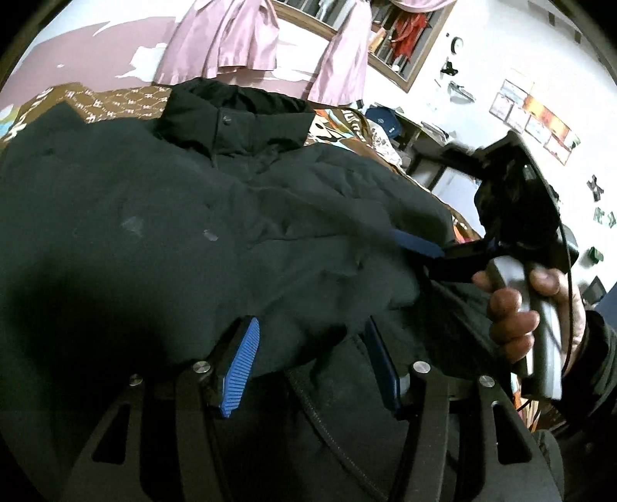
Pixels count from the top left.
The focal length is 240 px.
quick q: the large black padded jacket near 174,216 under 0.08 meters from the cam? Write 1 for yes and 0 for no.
0
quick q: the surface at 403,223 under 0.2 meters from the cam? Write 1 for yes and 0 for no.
0
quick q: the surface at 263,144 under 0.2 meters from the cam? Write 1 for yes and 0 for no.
0
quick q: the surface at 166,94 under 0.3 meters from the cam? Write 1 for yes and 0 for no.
0
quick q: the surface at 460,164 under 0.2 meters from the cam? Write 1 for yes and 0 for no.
1
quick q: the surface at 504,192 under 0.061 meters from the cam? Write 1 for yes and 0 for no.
0
